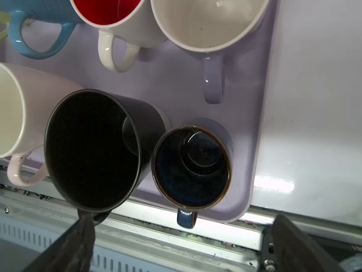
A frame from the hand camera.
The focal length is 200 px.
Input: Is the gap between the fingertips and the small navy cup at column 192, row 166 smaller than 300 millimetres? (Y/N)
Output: Y
